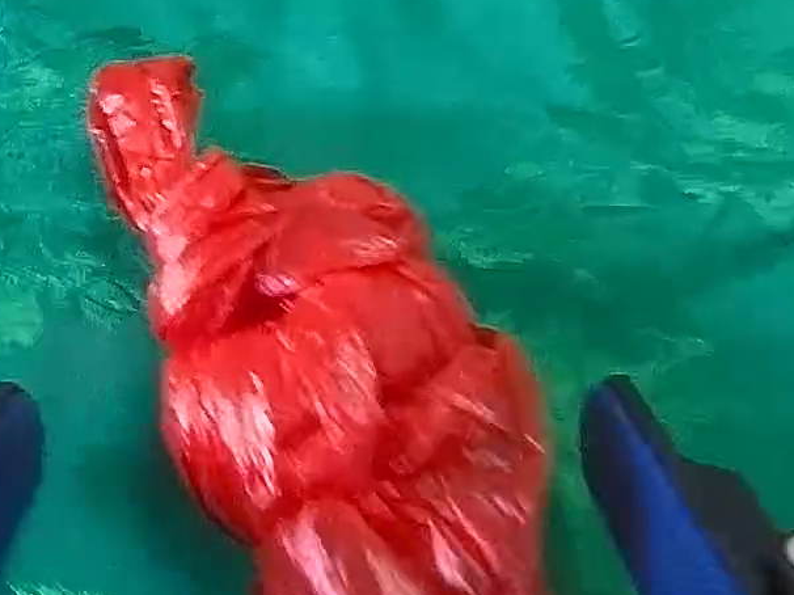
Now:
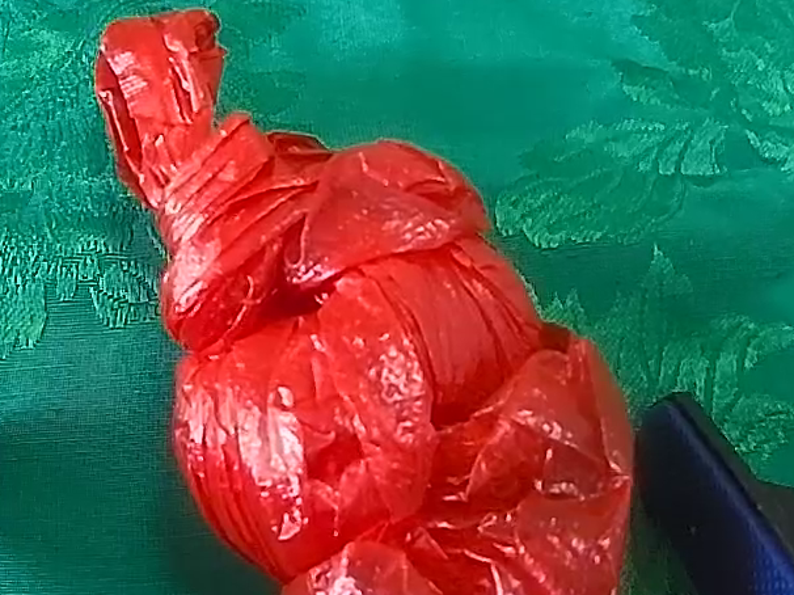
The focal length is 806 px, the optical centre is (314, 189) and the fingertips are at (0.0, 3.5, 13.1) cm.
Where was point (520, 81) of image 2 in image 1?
[463, 123]
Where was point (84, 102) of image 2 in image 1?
[74, 134]
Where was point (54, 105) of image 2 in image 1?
[46, 136]
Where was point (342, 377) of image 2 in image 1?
[305, 369]
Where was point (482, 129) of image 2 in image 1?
[428, 163]
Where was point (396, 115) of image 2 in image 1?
[350, 150]
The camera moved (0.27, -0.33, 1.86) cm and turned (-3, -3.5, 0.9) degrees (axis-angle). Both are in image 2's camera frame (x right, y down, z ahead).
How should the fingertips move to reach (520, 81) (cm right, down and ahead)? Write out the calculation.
In image 1: (463, 123)
Lens distortion: small
With the camera's turn undone = (463, 123) rotated by (3, 3.5, -0.9) degrees = (514, 76)
Shift in x = 514 - 520 = -6 px, too small to triangulate
Depth ~ 15.4 cm
Right of the camera ~ 4.1 cm
Down from the camera ~ -2.1 cm
Offset = (right, down, depth) - fingertips = (4.1, -2.1, 15.4) - (0.0, 3.5, 13.1) = (4.1, -5.6, 2.3) cm
If I closed now, would that point be between the fingertips? no
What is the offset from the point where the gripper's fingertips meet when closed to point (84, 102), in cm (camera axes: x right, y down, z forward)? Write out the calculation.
In image 1: (74, 134)
Lens distortion: small
With the camera's turn undone = (74, 134) rotated by (3, 3.5, -0.9) degrees = (125, 96)
Shift in x = 125 - 84 = 41 px
Pixels from centre = 125 - 314 = -189 px
Depth = (focal length * move right - pixels from centre * move ahead) / shift = (806 * 0.27 - (-189) * 1.86) / 41 = (217.62 - (-351.54)) / 41 = 569.16 / 41 = 13.9 cm
Right of the camera ~ -4.1 cm
Down from the camera ~ -1.6 cm
Offset = (right, down, depth) - fingertips = (-4.1, -1.6, 13.9) - (0.0, 3.5, 13.1) = (-4.1, -5.1, 0.8) cm
If I closed now, would that point be between the fingertips? no
